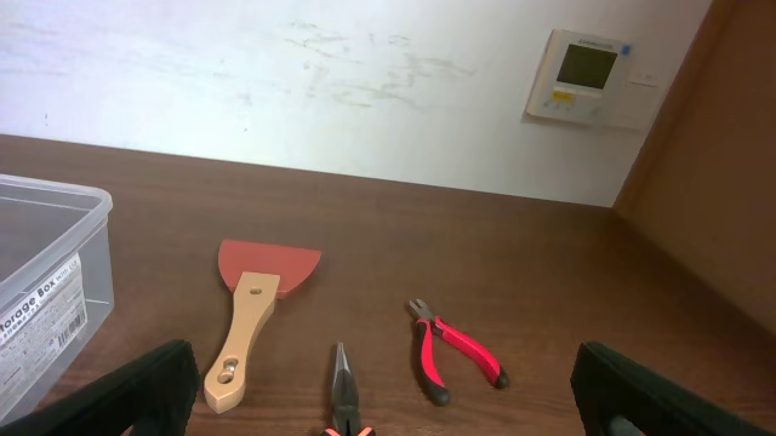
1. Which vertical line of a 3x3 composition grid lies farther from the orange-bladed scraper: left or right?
right
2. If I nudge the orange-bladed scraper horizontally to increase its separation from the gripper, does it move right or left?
left
